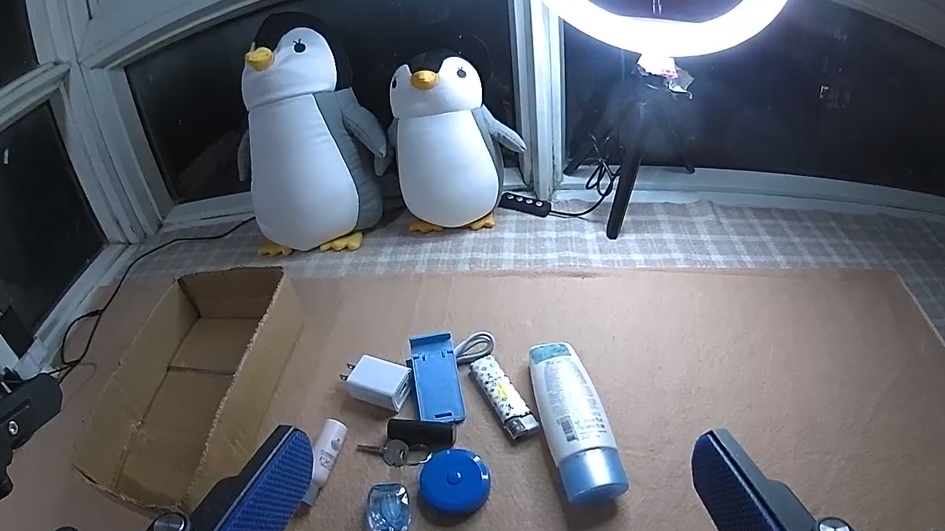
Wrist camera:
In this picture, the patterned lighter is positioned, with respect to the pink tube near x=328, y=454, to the right.
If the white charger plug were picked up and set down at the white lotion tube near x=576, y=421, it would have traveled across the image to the right.
